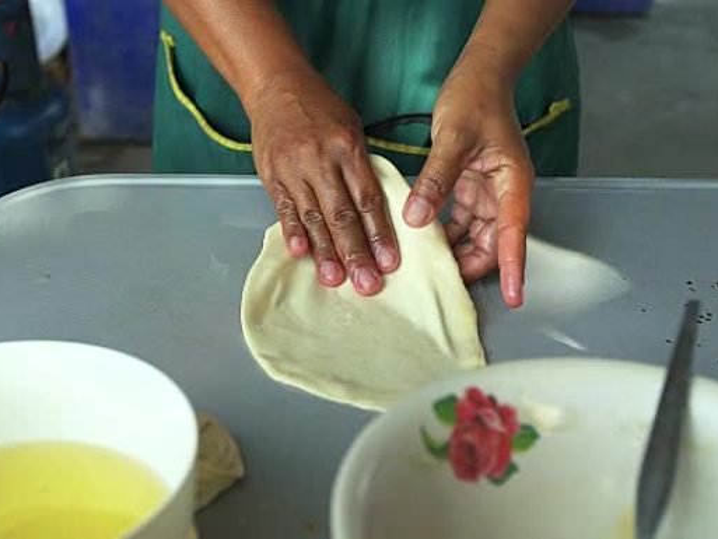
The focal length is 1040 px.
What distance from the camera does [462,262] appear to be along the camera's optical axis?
2.39ft

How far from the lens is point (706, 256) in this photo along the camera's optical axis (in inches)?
29.6

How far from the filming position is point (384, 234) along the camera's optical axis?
2.38 ft

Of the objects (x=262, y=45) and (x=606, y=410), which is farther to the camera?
(x=262, y=45)

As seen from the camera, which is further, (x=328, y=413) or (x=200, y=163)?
(x=200, y=163)

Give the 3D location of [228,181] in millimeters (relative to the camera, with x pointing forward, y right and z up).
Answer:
(844, -105, 71)

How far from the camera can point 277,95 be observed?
77 centimetres

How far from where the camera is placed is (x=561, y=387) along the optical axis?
448 mm

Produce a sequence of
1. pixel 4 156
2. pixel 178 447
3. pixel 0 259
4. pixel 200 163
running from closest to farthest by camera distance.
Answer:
pixel 178 447 → pixel 0 259 → pixel 200 163 → pixel 4 156

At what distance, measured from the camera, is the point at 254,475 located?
0.54 metres

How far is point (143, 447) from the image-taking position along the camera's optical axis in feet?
1.46

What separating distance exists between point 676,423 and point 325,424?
0.71 feet

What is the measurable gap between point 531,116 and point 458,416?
566 millimetres

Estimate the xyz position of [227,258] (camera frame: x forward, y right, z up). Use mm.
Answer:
(745, -94, 8)

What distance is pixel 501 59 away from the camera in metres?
0.80

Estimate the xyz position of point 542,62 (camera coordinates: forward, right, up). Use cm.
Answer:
(95, 17, 19)

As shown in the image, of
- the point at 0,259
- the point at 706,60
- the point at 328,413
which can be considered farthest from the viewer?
the point at 706,60

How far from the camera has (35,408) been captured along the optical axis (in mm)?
466

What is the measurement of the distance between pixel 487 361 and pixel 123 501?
28 cm

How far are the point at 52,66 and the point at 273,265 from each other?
73.5 inches

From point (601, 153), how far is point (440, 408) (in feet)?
6.97

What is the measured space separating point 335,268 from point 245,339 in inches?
3.7

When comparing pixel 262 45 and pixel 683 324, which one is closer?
pixel 683 324
